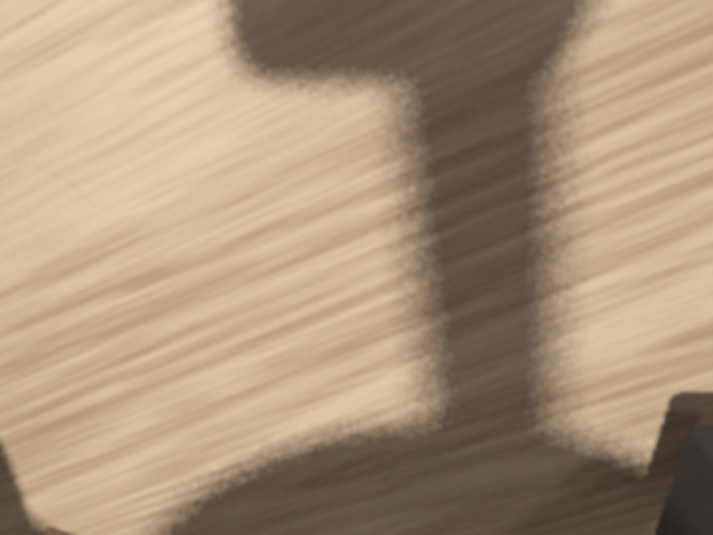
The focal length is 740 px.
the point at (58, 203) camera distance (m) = 0.084
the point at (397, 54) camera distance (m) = 0.075
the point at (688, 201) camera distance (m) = 0.088
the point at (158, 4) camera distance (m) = 0.071
